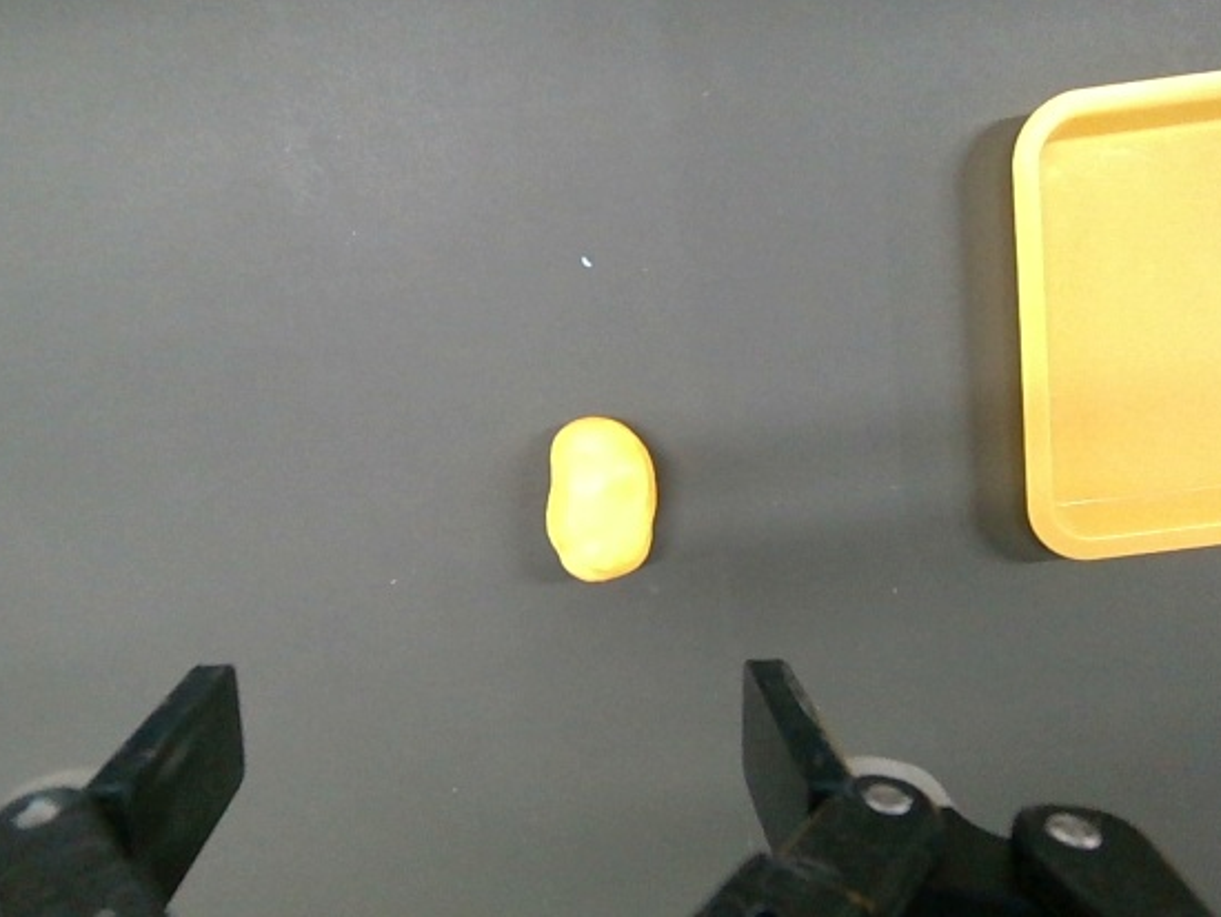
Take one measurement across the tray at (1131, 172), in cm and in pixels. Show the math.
True size ~ 26.0 cm
Opposite edges: (1132, 85), (1132, 553)
Size in the image = 553 - 85 = 468 px
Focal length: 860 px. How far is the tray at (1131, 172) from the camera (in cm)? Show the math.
Distance = focal length * true size / size in the image = 860 * 26.0 / 468 = 47.8 cm
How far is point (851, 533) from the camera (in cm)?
52.3
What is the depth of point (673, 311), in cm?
50.4
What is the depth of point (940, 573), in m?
0.53
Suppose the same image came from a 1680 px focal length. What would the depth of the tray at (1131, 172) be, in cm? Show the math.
Distance = focal length * true size / size in the image = 1680 * 26.0 / 468 = 93.3 cm
